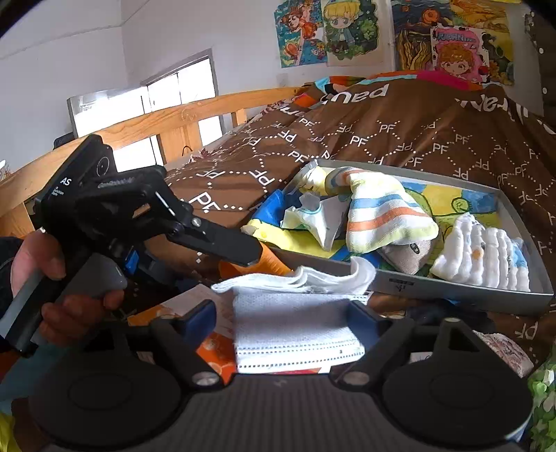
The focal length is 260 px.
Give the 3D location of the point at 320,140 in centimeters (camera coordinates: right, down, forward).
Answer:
(8.3, -21.2, 51.1)

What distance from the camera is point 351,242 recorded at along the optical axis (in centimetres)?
26.6

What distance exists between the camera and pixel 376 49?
0.799m

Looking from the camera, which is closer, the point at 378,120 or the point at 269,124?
the point at 378,120

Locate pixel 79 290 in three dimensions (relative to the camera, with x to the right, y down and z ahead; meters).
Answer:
(-0.139, 0.034, 0.134)

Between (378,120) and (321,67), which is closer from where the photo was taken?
(378,120)

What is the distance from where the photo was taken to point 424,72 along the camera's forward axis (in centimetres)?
53.2

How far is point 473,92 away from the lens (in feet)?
1.429

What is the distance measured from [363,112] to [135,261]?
56.9cm

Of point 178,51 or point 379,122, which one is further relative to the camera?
point 178,51

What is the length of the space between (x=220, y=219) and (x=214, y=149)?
35.1 centimetres

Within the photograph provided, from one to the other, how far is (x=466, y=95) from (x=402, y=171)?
0.367m

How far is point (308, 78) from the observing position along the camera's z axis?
1.039 meters

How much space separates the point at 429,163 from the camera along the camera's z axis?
1.352 feet

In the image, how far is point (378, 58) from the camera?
0.820 meters

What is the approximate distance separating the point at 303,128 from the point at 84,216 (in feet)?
1.636

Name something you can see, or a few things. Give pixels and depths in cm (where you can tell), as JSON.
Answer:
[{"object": "striped cloth", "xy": [385, 216], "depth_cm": 26.2}, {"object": "wooden rail", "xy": [155, 121], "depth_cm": 47.3}, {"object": "folded white cloth", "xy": [486, 257], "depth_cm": 21.1}, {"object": "grey tray", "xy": [451, 296], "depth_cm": 19.7}, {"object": "brown quilt", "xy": [382, 132], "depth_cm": 47.7}, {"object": "orange-and-white box", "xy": [211, 344]}]

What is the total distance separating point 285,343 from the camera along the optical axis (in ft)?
0.454
